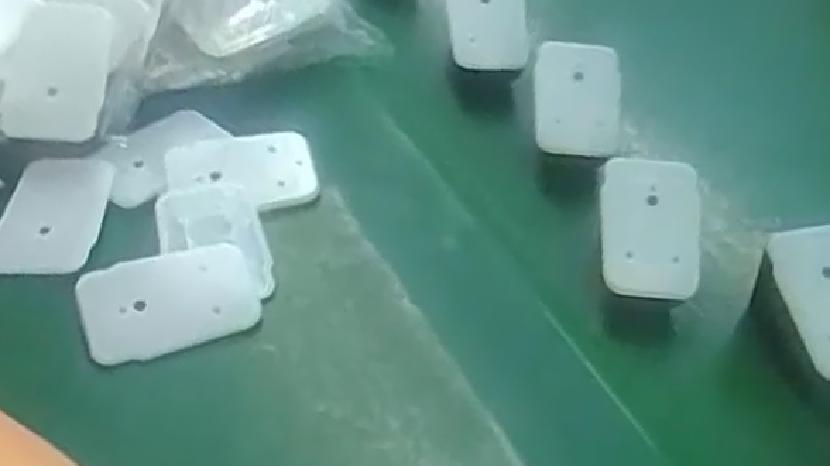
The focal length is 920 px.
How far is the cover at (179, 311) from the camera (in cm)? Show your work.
Edges: (82, 325), (256, 282)
Actual size: about 7.5 cm
Size in the image = sqrt((256 - 82)^2 + (325 - 282)^2) = 179 px
Distance = focal length * actual size / size in the image = 920 * 7.5 / 179 = 38.5 cm
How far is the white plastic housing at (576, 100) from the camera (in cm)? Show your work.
Edges: (576, 42), (576, 157)
Actual size: about 5.9 cm
Size in the image = 157 - 42 = 115 px
Distance = focal length * actual size / size in the image = 920 * 5.9 / 115 = 47.2 cm
